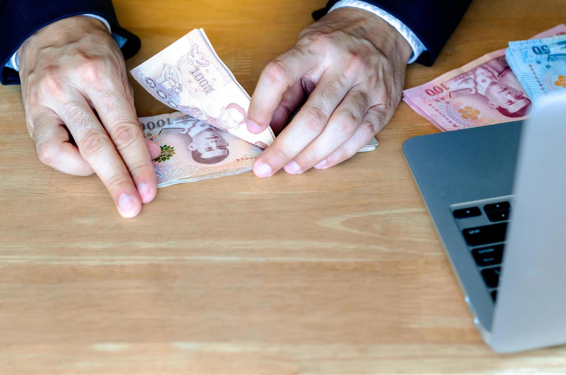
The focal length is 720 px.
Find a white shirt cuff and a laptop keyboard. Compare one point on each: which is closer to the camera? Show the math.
White shirt cuff: at (16, 61), depth: about 60.1 cm
Laptop keyboard: at (485, 237), depth: about 44.9 cm
Depths: 44.9 < 60.1
Answer: laptop keyboard
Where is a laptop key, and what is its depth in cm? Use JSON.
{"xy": [485, 234], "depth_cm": 45.1}
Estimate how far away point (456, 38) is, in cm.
62.9
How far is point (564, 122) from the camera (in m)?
0.34
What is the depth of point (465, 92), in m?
0.57
